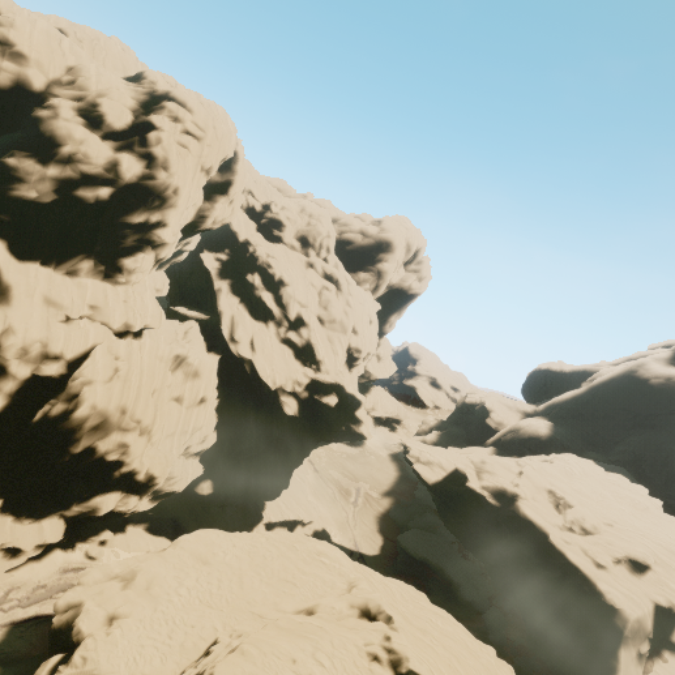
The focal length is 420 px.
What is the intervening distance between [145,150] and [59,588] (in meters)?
32.5

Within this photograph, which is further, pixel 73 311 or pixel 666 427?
pixel 666 427

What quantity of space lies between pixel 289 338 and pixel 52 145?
2973 centimetres

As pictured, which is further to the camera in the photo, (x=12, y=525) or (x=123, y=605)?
(x=12, y=525)

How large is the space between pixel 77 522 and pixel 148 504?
264 inches

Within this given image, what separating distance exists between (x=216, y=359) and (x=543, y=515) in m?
39.1

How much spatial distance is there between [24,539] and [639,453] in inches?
2975

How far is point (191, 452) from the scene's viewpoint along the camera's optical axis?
41755mm

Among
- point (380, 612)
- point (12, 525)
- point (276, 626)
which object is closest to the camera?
point (276, 626)

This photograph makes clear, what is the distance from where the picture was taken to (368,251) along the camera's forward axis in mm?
78060

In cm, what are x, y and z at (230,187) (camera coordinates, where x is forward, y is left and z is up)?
(4274, 1064, 1493)

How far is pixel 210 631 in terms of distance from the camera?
20.4 m

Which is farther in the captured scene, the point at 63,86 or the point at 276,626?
the point at 63,86

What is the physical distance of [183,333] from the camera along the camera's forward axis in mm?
46088

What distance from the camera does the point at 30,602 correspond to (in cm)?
2722

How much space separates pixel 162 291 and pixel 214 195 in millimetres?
14692

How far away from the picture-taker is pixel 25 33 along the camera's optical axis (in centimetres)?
3325

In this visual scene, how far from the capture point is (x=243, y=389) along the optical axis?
1910 inches

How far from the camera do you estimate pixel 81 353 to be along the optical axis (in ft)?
98.1

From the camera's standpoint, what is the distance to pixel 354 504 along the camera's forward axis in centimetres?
6960

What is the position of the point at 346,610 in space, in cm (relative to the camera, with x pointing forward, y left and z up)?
(2069, -48, -1389)

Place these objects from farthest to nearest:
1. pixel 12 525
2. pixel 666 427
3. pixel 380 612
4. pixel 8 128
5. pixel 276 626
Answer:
pixel 666 427
pixel 8 128
pixel 12 525
pixel 380 612
pixel 276 626

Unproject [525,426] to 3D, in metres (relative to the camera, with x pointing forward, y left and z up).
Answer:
(72.73, -33.50, -15.86)
